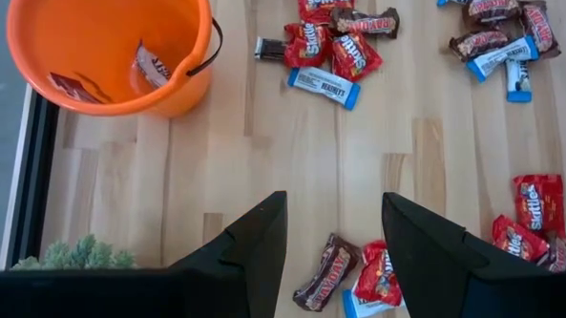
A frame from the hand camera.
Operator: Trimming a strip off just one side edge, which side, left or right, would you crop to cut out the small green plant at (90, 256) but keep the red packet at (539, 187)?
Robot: Left
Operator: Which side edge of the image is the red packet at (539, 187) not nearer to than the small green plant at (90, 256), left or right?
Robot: Left
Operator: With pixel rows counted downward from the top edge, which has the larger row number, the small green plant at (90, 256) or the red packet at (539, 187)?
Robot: The small green plant
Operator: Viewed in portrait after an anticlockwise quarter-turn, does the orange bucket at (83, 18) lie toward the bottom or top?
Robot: Bottom
